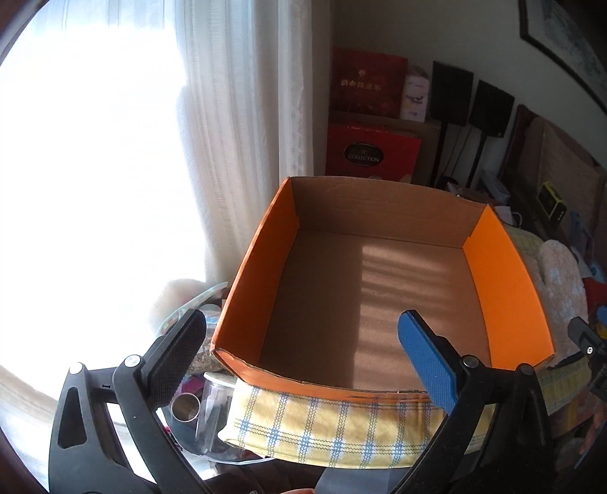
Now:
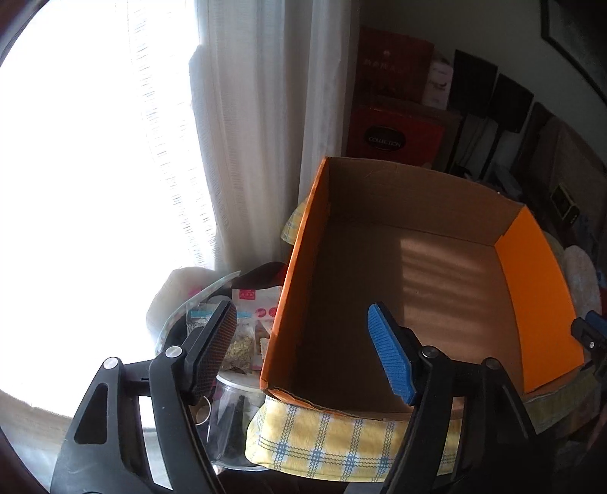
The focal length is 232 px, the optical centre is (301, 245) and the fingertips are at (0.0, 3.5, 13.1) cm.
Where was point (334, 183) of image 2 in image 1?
[298, 200]
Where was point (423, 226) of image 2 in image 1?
[387, 233]
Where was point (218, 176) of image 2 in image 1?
[204, 197]
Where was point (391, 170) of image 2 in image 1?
[349, 184]
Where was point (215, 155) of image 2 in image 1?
[200, 180]
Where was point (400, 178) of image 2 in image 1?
[358, 191]
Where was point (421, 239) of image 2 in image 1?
[384, 245]
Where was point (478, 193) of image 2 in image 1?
[438, 199]
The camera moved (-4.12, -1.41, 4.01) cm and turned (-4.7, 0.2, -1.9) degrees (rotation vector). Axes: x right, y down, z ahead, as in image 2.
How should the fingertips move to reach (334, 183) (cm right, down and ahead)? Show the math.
In image 1: (298, 200)
Lens distortion: small
With the camera's turn undone = (298, 200) rotated by (4.7, -0.2, 1.9) degrees = (299, 180)
Parallax in x = 299 - 334 = -35 px
Pixels from centre = 299 - 301 = -2 px
Depth = (focal length * move right - pixels from centre * move ahead) / parallax = (232 * (-4.12) - (-2) * 4.01) / (-35) = (-955.84 - (-8.02)) / (-35) = -947.82 / (-35) = 27.1 cm
Right of the camera ~ 3.9 cm
Down from the camera ~ -7.4 cm
From the fingertips = (right, down, depth) - fingertips = (3.9, -7.4, 27.1) - (0.0, 3.5, 13.1) = (3.9, -10.9, 14.0) cm
Between the fingers? no
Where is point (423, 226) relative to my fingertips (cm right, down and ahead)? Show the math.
In image 1: (387, 233)
Lens distortion: too large to triangulate
Estimated depth ~ 27.5 cm
Right of the camera ~ 16.1 cm
Down from the camera ~ -2.4 cm
From the fingertips = (right, down, depth) - fingertips = (16.1, -2.4, 27.5) - (0.0, 3.5, 13.1) = (16.1, -5.9, 14.4) cm
Between the fingers? no
